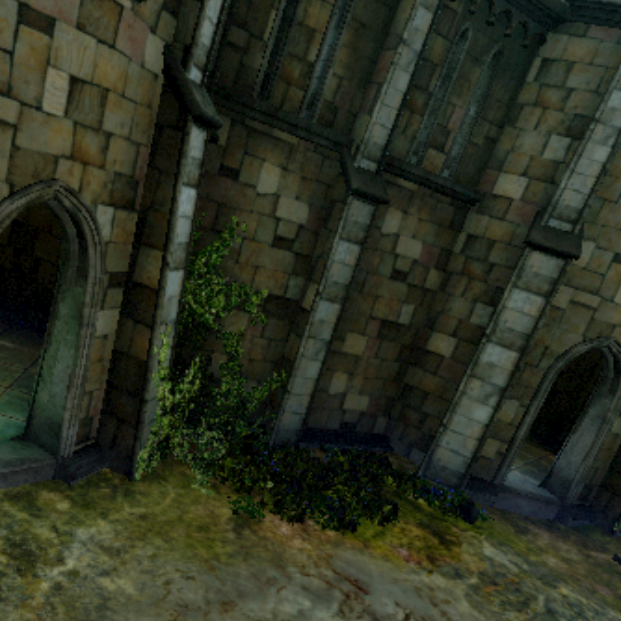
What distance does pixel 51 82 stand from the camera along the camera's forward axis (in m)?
6.45

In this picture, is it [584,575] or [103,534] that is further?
[584,575]

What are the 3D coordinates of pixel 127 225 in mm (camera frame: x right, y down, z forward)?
(-2569, -1155, 8155)

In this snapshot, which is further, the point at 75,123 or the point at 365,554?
the point at 365,554

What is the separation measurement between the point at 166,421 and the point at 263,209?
4379 mm

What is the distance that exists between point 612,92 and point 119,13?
9654 millimetres

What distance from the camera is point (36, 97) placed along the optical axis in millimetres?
6344

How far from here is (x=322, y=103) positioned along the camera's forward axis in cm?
1123

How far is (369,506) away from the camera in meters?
10.3

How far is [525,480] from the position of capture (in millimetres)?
15939

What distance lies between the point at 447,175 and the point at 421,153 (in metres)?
0.95

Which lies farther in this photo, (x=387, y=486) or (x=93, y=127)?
(x=387, y=486)

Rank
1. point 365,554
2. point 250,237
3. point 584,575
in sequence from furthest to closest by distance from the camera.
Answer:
point 584,575, point 250,237, point 365,554

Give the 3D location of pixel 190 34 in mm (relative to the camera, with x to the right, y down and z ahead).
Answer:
(-1604, -3477, 8000)

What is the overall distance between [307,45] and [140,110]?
400 centimetres

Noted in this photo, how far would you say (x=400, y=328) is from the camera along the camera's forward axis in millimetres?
13761

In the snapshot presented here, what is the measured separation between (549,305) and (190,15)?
8.83m

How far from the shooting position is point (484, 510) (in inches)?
479

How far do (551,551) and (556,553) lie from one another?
0.12 metres

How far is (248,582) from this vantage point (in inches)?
283

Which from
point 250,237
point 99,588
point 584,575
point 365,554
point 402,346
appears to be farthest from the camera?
point 402,346

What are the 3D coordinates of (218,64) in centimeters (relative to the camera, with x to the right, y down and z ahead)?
(-147, -365, 944)

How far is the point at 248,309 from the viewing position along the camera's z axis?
11.1 meters
